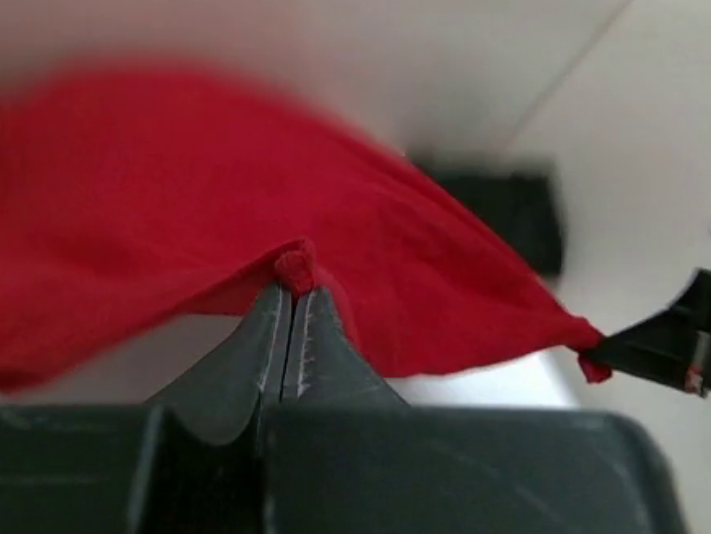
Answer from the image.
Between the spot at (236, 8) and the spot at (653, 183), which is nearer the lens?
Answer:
the spot at (236, 8)
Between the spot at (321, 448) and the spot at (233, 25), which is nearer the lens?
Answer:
the spot at (321, 448)
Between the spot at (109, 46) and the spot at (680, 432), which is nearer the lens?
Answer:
the spot at (109, 46)
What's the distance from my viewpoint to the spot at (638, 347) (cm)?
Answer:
around 56.0 cm
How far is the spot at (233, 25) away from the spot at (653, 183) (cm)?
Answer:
around 58.6 cm
